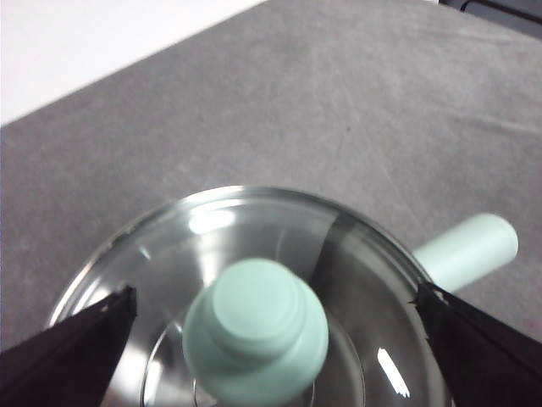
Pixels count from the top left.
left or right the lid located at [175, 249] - Left
